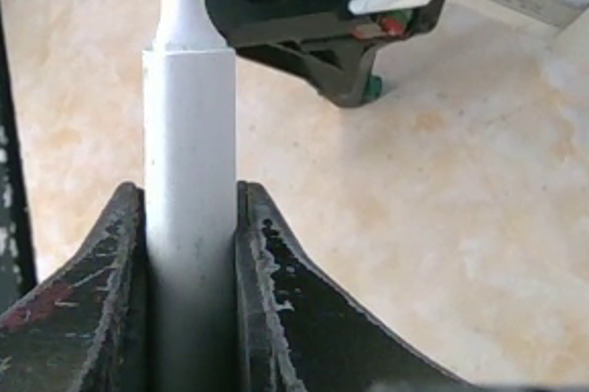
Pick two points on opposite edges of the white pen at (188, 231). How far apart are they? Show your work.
True size ≈ 1.2 cm
Endpoints: (145, 232), (235, 231)
Size in the image = √((235 − 145)² + (232 − 231)²) = 90 px
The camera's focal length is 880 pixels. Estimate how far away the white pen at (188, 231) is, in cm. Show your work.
Depth = focal length × true size ÷ size in the image = 880 × 1.2 ÷ 90 = 11.7 cm
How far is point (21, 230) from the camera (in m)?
0.478
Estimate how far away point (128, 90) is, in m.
0.497
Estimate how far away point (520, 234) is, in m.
0.340
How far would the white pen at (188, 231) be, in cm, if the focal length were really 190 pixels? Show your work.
Depth = focal length × true size ÷ size in the image = 190 × 1.2 ÷ 90 = 2.5 cm
